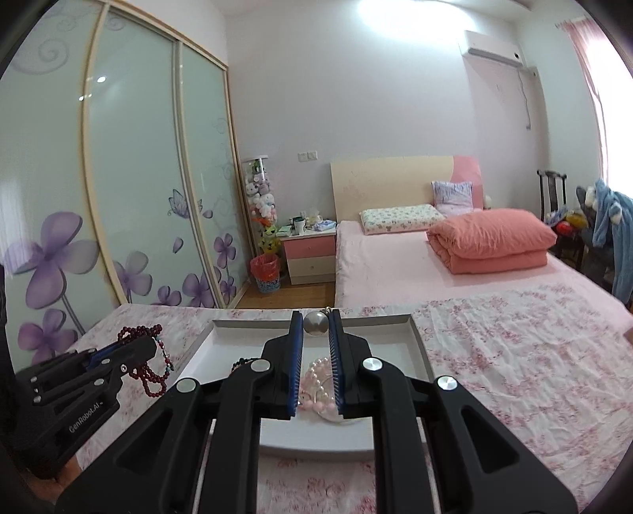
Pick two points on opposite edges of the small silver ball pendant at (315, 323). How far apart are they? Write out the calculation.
Physical span ≈ 1.2 cm
Edge pixels: (315, 335), (317, 311)
Apparent span = sqrt((317 - 315)^2 + (335 - 311)^2) = 24 px
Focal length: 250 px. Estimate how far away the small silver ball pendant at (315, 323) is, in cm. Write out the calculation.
Distance = focal length * physical span / apparent span = 250 * 1.2 / 24 = 12.5 cm
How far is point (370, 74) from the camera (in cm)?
177.5
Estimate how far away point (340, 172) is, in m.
2.078
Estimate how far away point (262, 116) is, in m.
2.010
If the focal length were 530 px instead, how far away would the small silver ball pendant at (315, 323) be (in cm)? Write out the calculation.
Distance = focal length * physical span / apparent span = 530 * 1.2 / 24 = 26.5 cm
